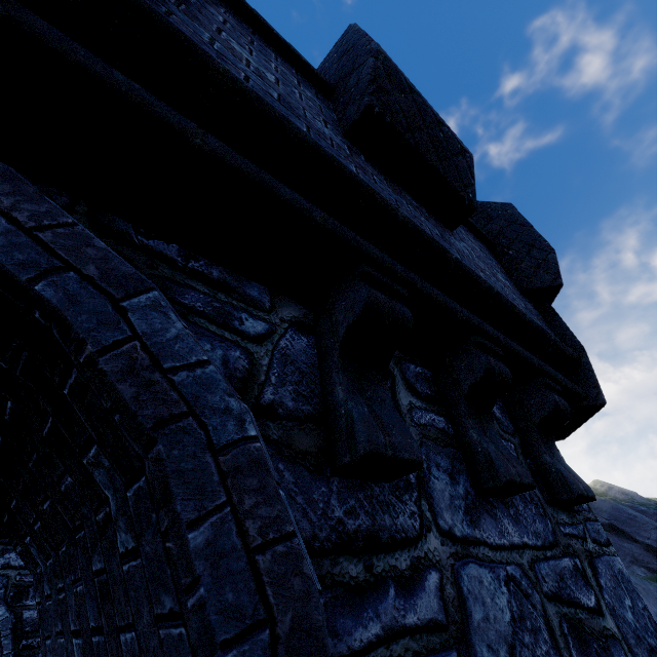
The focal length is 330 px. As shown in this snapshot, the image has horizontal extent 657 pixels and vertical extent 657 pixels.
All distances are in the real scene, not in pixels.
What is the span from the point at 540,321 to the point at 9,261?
4.04m

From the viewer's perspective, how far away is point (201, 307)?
1.25 metres

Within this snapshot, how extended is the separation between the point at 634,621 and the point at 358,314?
271 centimetres

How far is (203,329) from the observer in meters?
1.20

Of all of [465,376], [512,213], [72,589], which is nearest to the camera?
[72,589]

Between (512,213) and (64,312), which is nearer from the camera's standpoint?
(64,312)

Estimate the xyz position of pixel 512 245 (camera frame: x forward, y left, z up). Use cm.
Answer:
(428, -240, 108)

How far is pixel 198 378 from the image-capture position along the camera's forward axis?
38.3 inches

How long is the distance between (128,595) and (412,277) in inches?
64.7

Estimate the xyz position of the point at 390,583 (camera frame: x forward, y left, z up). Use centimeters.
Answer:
(110, -21, -85)

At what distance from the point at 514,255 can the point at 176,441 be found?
14.7 ft

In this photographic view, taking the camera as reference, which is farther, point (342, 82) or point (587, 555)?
point (342, 82)

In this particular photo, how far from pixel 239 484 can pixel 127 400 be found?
1.17 ft

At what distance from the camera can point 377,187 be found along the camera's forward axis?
2102 millimetres

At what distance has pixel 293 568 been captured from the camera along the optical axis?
2.76 ft

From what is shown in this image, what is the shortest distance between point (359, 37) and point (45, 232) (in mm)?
3071

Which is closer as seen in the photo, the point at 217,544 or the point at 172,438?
the point at 217,544

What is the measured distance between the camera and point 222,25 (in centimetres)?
190

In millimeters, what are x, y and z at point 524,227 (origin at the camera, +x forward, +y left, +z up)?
(4492, -2674, 1383)

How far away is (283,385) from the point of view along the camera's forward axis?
129cm

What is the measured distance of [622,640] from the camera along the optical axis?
1851 mm

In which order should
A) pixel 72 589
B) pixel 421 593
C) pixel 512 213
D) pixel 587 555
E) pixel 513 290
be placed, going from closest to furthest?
pixel 421 593, pixel 72 589, pixel 587 555, pixel 513 290, pixel 512 213

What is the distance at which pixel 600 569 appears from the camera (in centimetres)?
218
